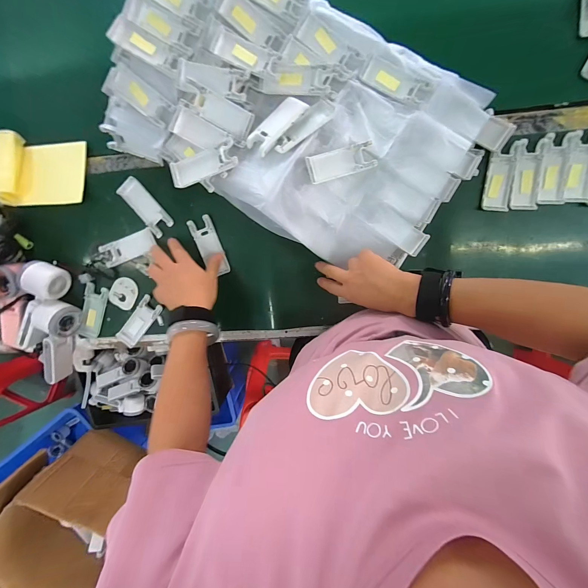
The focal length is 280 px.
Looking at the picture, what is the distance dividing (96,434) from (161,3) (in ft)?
3.993

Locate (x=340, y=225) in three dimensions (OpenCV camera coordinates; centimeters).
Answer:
(7.2, -10.7, 43.8)

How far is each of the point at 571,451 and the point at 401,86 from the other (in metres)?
0.476

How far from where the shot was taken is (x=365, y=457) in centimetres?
18.5

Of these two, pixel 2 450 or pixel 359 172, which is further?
pixel 2 450

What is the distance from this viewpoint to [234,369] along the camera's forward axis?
124.4 cm

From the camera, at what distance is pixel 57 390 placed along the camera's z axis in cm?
140.4

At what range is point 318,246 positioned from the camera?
450 mm

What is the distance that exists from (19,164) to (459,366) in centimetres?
73.9

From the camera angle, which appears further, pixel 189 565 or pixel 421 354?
pixel 421 354

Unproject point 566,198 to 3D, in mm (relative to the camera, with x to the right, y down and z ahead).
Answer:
(442, -154, 456)

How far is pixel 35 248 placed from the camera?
0.544 m

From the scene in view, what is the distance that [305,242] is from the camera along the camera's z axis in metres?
0.445

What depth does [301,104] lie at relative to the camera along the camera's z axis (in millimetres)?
420

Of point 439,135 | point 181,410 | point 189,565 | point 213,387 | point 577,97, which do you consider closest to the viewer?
point 189,565

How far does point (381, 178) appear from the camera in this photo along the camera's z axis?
1.401 ft

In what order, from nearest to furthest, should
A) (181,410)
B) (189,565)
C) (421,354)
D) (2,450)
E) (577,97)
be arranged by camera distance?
(189,565)
(421,354)
(181,410)
(577,97)
(2,450)

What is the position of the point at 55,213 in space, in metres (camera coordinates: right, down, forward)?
(-0.436, -0.148, 0.514)

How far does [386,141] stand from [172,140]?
32.9cm

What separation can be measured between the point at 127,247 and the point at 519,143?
0.686 m

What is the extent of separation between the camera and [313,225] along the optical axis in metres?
0.438

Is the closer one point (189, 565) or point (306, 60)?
point (189, 565)

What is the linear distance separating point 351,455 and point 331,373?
66mm
